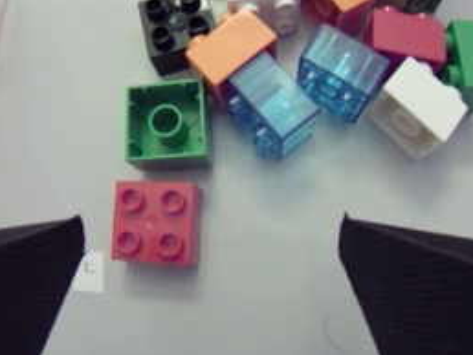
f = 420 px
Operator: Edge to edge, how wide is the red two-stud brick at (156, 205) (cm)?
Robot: Probably around 3.3 cm.
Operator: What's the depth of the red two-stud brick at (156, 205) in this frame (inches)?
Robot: About 6.1 in.
